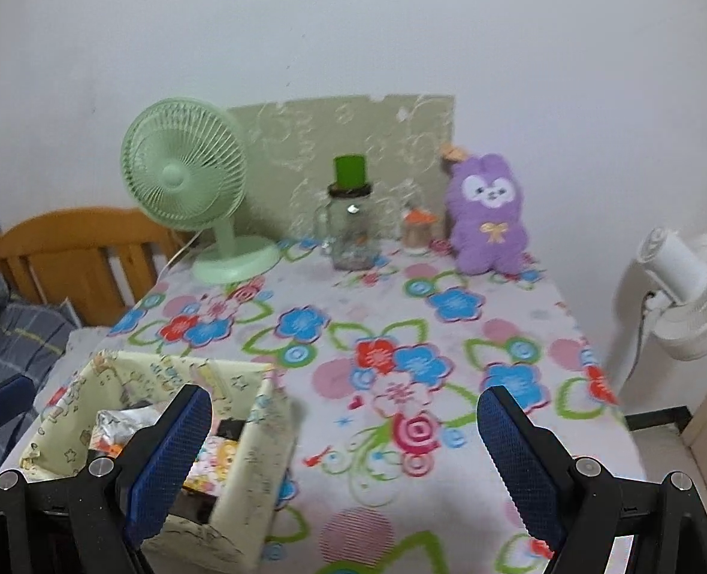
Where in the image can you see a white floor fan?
[693,292]

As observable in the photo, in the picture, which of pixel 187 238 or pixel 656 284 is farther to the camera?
pixel 187 238

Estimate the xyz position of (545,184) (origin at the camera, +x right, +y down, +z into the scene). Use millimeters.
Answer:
(385, -204, 649)

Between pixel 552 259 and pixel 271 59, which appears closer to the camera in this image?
pixel 271 59

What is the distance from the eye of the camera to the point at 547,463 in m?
0.07

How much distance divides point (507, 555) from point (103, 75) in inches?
41.83

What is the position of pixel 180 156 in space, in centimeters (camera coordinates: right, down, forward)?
(-24.8, -18.9, 46.5)

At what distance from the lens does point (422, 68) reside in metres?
0.57

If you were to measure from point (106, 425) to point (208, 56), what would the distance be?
2.215 feet

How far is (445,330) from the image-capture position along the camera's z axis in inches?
18.74

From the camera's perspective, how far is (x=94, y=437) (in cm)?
25.0

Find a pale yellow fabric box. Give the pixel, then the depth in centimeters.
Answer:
(250, 485), 21.7 centimeters

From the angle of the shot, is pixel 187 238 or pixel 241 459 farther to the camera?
pixel 187 238

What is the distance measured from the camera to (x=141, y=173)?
487 millimetres

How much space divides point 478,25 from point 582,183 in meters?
0.37

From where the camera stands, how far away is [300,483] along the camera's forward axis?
11.58 inches

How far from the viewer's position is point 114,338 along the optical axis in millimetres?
495

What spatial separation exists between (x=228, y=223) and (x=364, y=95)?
34.4 centimetres

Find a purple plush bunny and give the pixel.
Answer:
(487, 214)

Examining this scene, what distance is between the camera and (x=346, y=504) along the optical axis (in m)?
0.28
